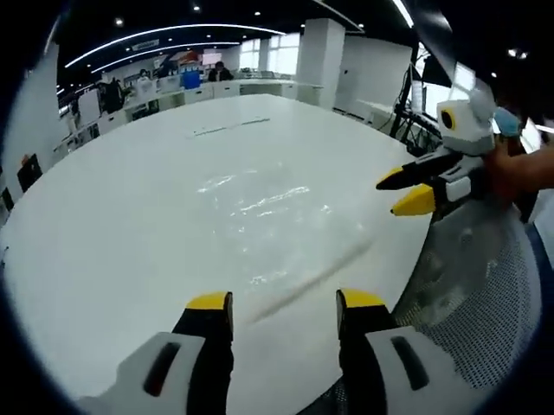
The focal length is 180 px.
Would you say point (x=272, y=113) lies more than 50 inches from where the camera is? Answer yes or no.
No.

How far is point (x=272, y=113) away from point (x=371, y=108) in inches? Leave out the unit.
61.7

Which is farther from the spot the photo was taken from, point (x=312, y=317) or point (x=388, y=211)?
point (x=388, y=211)

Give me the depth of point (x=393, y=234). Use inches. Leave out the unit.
9.9

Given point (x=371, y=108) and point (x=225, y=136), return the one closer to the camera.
point (x=225, y=136)

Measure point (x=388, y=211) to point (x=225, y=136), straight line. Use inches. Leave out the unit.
18.1

